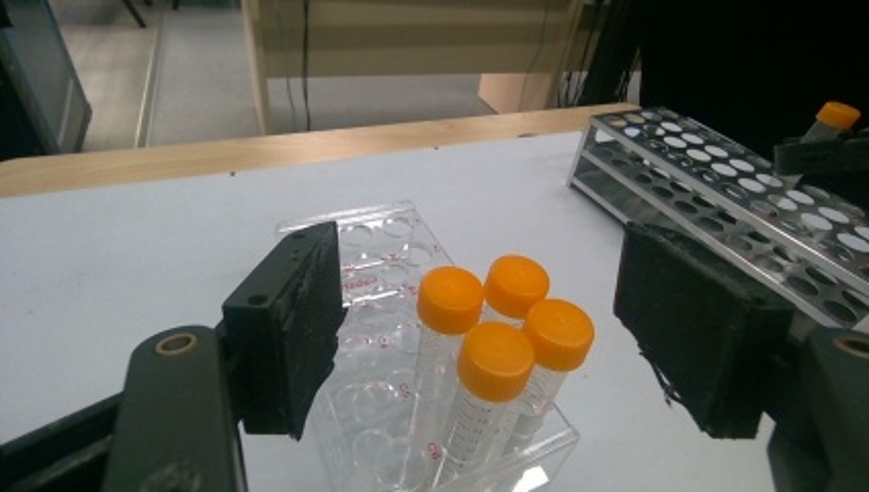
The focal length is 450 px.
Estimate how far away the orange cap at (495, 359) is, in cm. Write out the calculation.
Actual span ~ 2.2 cm
Endpoints: (482, 398), (507, 324)
Span in the image = sqrt((507 - 482)**2 + (398 - 324)**2) = 78 px
Distance from the camera = focal length * actual span / span in the image = 450 * 2.2 / 78 = 12.7 cm
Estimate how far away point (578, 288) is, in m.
0.327
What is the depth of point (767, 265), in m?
0.295
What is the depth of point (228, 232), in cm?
32.8
